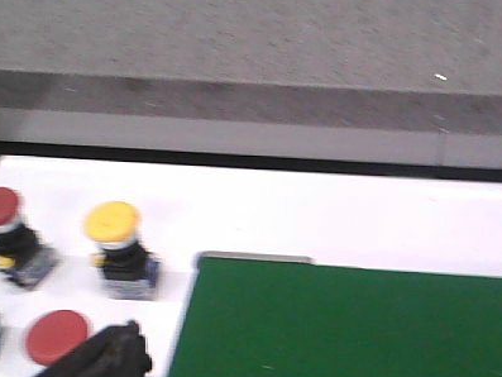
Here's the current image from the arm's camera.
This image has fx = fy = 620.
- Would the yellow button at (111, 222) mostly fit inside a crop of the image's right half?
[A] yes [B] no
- [B] no
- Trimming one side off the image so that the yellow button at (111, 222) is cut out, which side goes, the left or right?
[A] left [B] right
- [A] left
